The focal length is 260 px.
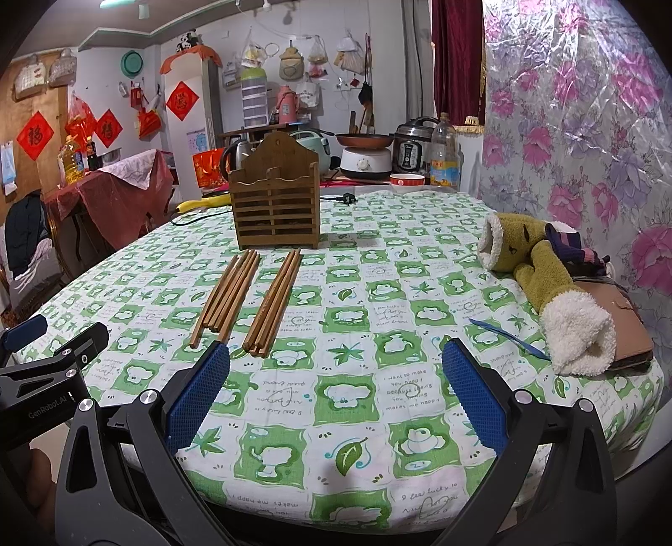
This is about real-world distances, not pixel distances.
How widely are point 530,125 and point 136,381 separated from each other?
33.61 inches

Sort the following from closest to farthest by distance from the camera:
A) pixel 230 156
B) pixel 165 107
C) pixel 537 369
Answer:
pixel 537 369 < pixel 230 156 < pixel 165 107

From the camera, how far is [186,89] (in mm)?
1798

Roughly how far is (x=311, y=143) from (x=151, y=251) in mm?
779

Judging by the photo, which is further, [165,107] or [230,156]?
[165,107]

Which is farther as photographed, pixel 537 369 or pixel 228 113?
pixel 228 113

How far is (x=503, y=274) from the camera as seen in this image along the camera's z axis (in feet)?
1.01

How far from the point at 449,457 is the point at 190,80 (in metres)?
2.99

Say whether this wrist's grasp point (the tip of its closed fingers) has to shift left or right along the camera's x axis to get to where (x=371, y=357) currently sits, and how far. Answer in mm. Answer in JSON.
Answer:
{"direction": "right", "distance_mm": 28}

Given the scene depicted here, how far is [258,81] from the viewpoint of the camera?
179.5cm

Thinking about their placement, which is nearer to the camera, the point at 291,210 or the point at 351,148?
the point at 291,210

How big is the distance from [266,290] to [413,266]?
19.9 centimetres

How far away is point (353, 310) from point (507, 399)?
0.694ft

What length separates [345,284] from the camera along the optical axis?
318 mm

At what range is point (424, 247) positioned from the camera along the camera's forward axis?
0.41 metres

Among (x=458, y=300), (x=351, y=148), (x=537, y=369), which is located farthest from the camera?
(x=351, y=148)

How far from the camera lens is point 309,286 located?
0.32m

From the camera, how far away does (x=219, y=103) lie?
2.17 metres

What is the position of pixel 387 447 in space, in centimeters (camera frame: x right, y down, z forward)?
(3.2, 11.1, 13.2)

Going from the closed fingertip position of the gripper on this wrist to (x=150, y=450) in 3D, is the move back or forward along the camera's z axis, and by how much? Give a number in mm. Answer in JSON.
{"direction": "back", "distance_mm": 90}

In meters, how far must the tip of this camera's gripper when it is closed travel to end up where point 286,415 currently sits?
0.08

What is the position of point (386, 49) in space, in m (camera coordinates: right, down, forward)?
(0.457, -1.998, 1.695)

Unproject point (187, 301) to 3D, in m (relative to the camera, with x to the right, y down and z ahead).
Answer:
(-0.189, 0.042, 0.287)

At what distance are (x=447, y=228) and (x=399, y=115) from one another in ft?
6.87

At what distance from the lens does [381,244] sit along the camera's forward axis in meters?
0.42

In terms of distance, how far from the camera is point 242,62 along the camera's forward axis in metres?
1.91

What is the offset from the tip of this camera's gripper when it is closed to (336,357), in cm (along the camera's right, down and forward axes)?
(-0.1, 3.8, 8.1)
